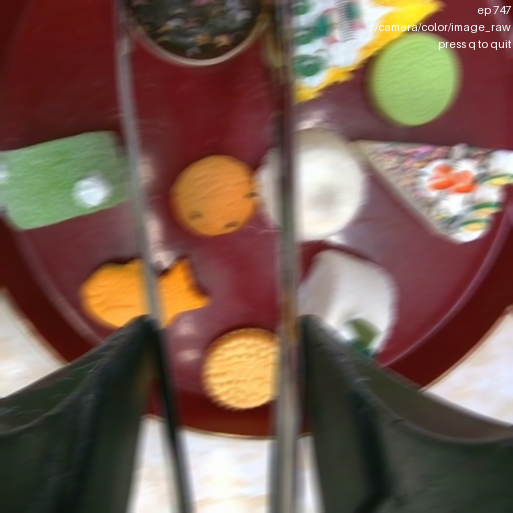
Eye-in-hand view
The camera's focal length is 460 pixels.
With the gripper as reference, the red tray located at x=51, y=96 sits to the left.
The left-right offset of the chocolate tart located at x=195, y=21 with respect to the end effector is 1.1 cm to the left.
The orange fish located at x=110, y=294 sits 11.1 cm from the gripper's fingertips.
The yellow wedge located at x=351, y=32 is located 13.6 cm from the end effector's fingertips.
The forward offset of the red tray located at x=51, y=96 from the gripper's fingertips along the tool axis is 12.9 cm.
